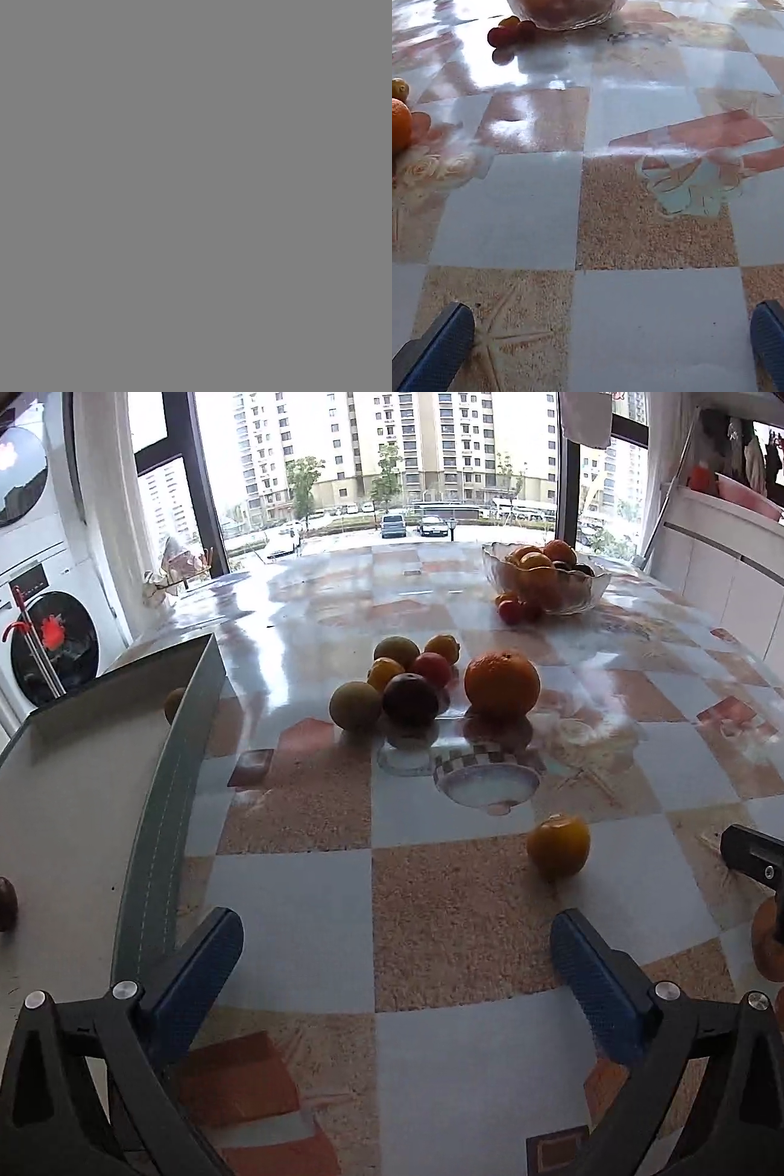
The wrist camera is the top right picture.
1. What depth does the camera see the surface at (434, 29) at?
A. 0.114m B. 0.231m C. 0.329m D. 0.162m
C. 0.329m
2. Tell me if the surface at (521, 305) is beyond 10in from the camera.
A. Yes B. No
B. No
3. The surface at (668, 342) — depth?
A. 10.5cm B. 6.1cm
A. 10.5cm
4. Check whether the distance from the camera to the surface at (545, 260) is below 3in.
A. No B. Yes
A. No
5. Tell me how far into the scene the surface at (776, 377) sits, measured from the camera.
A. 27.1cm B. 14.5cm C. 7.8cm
C. 7.8cm
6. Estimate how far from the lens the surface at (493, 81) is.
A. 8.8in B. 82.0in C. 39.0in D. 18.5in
A. 8.8in
